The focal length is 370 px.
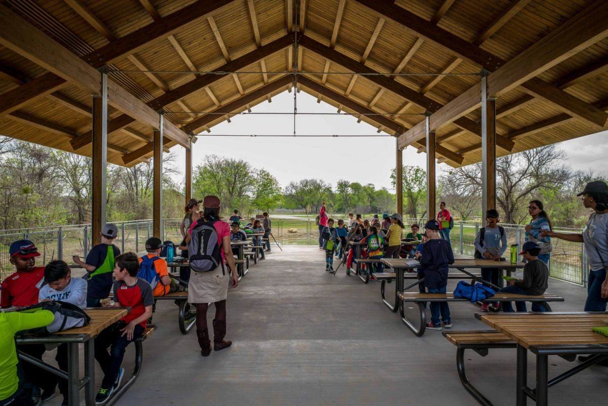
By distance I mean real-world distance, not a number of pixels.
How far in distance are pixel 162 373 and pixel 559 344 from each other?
3.37m

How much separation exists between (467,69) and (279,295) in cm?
733

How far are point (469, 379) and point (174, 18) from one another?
826cm

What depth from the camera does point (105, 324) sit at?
9.30ft

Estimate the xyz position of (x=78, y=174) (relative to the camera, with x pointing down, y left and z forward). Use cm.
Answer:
(-182, 1455, 2373)

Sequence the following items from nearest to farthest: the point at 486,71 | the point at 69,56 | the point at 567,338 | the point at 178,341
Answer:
the point at 567,338 < the point at 178,341 < the point at 69,56 < the point at 486,71

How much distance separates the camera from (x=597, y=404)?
9.86 ft

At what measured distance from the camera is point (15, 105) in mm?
7125

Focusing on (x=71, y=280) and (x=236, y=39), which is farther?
(x=236, y=39)

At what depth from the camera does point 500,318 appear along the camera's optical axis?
9.51 ft

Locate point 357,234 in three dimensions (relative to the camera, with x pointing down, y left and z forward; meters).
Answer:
(0.82, -1.39, 9.55)

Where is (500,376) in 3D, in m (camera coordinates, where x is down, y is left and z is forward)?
(1.67, -1.88, 3.52)

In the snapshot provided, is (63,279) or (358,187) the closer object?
(63,279)

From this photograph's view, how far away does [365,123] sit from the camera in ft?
55.7

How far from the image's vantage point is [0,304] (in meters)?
3.39

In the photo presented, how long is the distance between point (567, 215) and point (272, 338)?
2589 centimetres

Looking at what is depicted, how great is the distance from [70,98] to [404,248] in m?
9.42

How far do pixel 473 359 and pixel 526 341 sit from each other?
1.82 metres

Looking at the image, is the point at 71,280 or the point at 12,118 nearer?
the point at 71,280

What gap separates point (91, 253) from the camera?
169 inches

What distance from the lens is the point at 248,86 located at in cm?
1460

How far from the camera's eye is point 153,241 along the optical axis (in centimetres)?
466

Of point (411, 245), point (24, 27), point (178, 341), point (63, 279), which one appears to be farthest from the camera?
point (411, 245)
